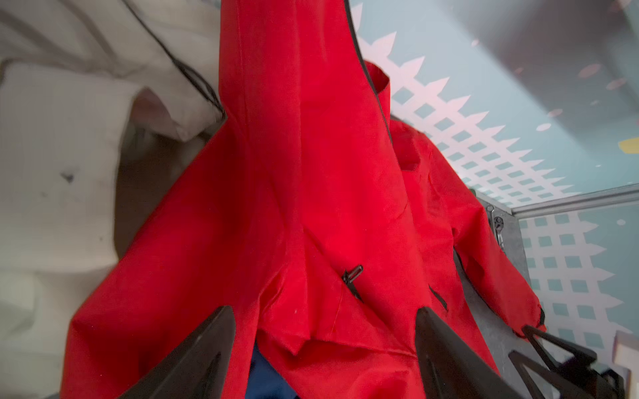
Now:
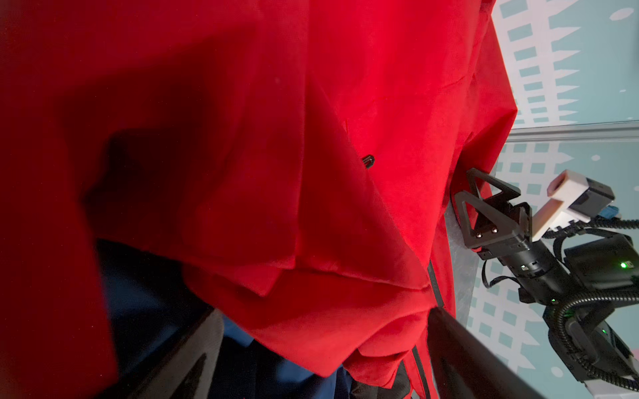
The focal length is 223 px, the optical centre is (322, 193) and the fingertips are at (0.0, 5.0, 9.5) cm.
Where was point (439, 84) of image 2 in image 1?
[386, 221]
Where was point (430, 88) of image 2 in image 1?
[382, 224]
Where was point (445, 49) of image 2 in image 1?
[382, 202]
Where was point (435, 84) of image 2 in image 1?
[384, 222]
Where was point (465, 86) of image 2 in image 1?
[407, 217]
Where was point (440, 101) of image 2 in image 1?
[391, 229]
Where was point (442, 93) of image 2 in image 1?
[391, 225]
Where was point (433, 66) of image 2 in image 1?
[380, 212]
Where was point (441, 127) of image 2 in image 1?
[398, 243]
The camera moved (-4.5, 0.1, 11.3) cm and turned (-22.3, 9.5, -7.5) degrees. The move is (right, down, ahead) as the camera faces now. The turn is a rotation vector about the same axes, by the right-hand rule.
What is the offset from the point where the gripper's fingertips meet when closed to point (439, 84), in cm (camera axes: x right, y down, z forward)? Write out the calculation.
Match in image 1: (386, 221)
Lens distortion: small
With the camera's turn undone = (386, 221) rotated by (22.3, -9.5, 7.5) degrees = (350, 139)
Parallax in x = 350 − 439 = -89 px
Pixels from centre = 350 − 322 = 28 px
Depth = (focal length × move right − pixels from centre × move ahead) ÷ parallax = (223 × (-4.5) − 28 × 11.3) ÷ (-89) = (-1003.5 − 316.4) ÷ (-89) = -1319.9 ÷ (-89) = 14.8 cm
Right of the camera ≈ 7.8 cm
Down from the camera ≈ -6.8 cm
From the fingertips = (right, down, depth) − fingertips = (7.8, -6.8, 14.8) − (0.0, 5.0, 9.5) = (7.8, -11.8, 5.3) cm
Would the fingertips close on that exact spot? no
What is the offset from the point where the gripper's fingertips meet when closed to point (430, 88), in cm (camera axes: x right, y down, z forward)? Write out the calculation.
Match in image 1: (382, 224)
Lens distortion: small
With the camera's turn undone = (382, 224) rotated by (22.3, -9.5, 7.5) degrees = (345, 141)
Parallax in x = 345 − 430 = -85 px
Pixels from centre = 345 − 322 = 23 px
Depth = (focal length × move right − pixels from centre × move ahead) ÷ parallax = (223 × (-4.5) − 23 × 11.3) ÷ (-85) = (-1003.5 − 259.9) ÷ (-85) = -1263.4 ÷ (-85) = 14.9 cm
Right of the camera ≈ 7.2 cm
Down from the camera ≈ -6.6 cm
From the fingertips = (right, down, depth) − fingertips = (7.2, -6.6, 14.9) − (0.0, 5.0, 9.5) = (7.2, -11.6, 5.4) cm
Would the fingertips close on that exact spot? no
